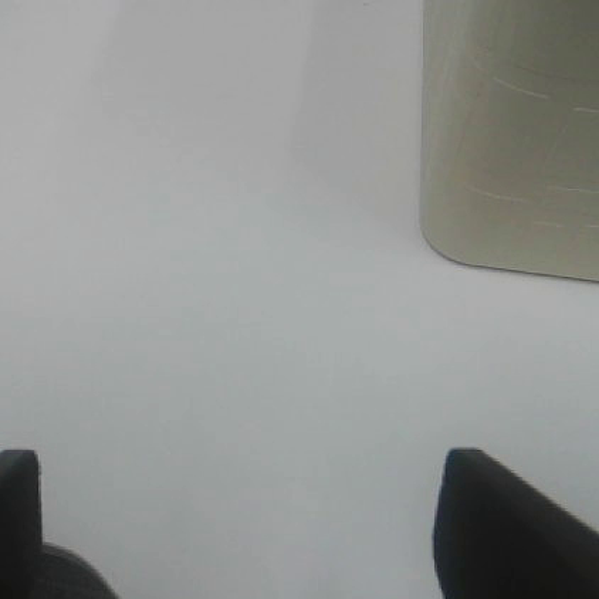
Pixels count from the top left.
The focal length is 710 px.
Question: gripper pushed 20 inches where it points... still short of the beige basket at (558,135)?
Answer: no

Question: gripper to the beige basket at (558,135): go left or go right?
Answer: right

